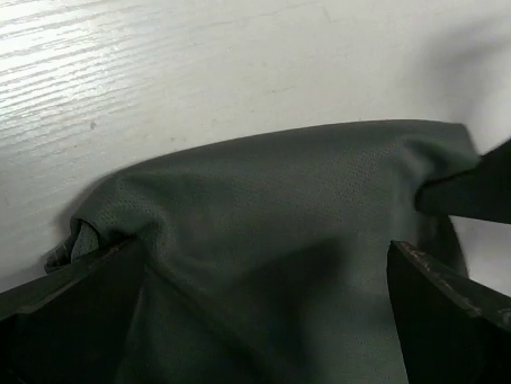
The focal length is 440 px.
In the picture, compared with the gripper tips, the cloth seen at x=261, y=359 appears lower.
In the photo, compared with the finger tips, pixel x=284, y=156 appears higher.
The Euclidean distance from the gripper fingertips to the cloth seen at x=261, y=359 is 53 mm.
